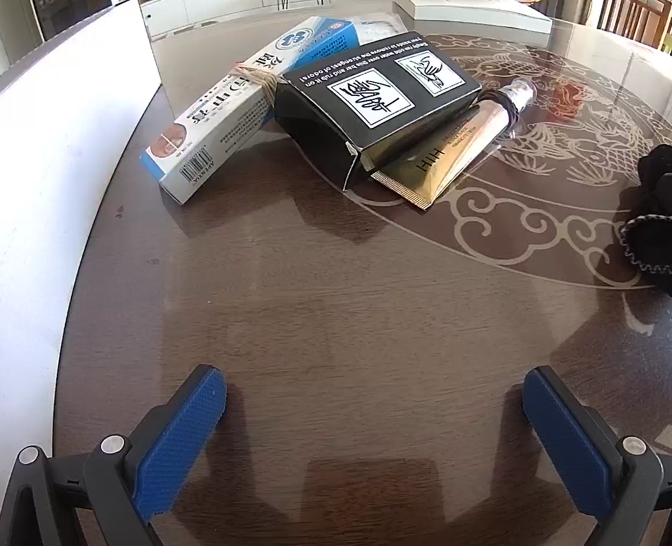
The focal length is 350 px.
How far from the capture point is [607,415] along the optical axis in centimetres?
9.3

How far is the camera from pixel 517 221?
0.15 m

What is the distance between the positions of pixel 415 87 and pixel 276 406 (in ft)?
0.50

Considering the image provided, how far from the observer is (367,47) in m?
0.16

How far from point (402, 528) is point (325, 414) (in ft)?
0.15

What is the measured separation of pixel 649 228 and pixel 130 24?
38.1cm

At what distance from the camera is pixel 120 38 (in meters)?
0.19

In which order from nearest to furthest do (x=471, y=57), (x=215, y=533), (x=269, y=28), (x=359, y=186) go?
(x=215, y=533) → (x=359, y=186) → (x=471, y=57) → (x=269, y=28)

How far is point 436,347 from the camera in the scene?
0.387 feet

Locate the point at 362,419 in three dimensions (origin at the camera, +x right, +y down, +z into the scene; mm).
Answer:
(8, 47, 106)

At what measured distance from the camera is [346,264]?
0.463 feet

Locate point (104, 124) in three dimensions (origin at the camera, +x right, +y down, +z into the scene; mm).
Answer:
(-158, -97, 185)

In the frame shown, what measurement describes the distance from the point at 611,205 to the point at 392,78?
139 mm

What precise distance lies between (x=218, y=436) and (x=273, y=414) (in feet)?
0.07

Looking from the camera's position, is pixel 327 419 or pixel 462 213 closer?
pixel 327 419

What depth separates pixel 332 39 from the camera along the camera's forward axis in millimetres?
166

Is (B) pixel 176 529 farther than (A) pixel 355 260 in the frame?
No

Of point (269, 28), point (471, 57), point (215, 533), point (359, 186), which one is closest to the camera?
point (215, 533)

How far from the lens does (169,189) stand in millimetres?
158

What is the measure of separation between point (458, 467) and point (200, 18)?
303.3 centimetres

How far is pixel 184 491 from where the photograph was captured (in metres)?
0.10

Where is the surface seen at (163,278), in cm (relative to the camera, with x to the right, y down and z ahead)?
(-7.7, 0.3, 14.6)

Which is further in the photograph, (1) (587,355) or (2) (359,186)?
(2) (359,186)
